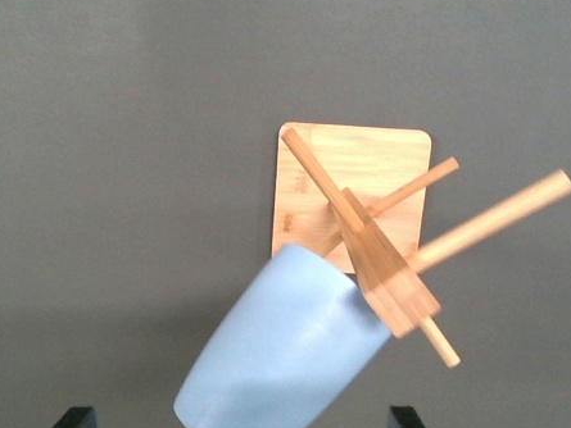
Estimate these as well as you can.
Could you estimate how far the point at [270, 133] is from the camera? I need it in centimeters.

54.3

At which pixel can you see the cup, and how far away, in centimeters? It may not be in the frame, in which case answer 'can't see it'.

[281, 356], 23.5 cm

